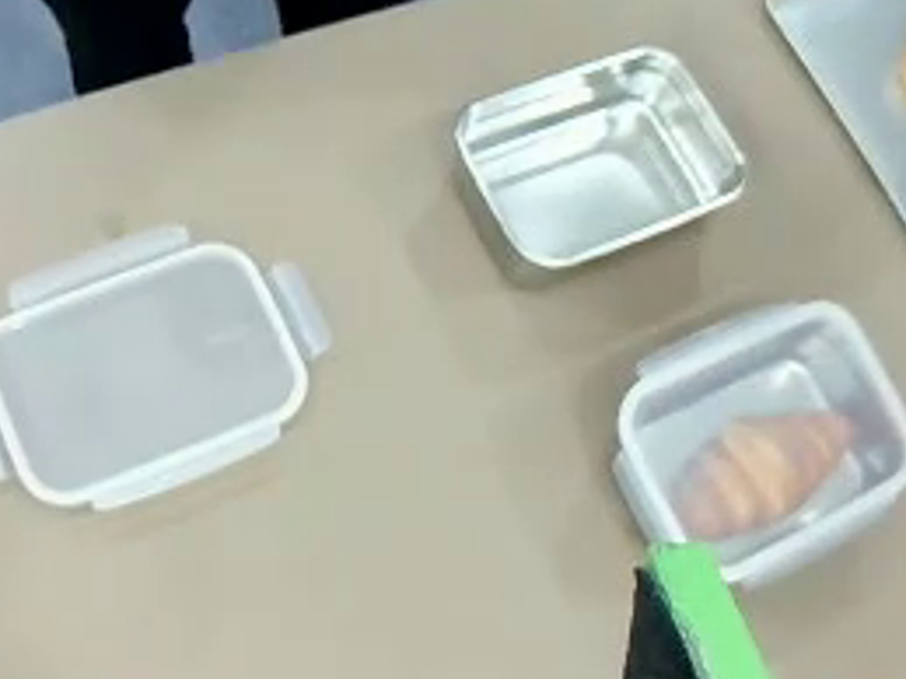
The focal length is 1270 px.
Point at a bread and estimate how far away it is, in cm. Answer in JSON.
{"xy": [757, 474], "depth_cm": 73.9}
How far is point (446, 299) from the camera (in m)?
0.820
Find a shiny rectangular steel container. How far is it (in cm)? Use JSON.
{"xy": [596, 159], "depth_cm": 88.2}
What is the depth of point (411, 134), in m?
0.875
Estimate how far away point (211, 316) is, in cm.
79.4
